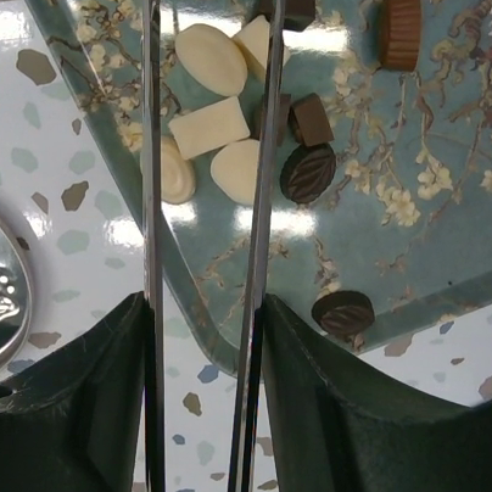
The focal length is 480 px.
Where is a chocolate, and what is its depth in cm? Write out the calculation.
Position in the image: (211, 130)
Edges: (176, 141), (243, 115)
Apparent span = sqrt((243 - 176)^2 + (141 - 115)^2) = 72 px
Physical span: about 3.6 cm
Depth = focal length * physical span / apparent span = 480 * 3.6 / 72 = 24.0 cm
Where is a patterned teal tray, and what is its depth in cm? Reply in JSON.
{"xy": [442, 191], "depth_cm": 27.0}
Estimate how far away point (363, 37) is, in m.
0.240
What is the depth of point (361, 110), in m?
0.253
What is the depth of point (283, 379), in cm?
10.4
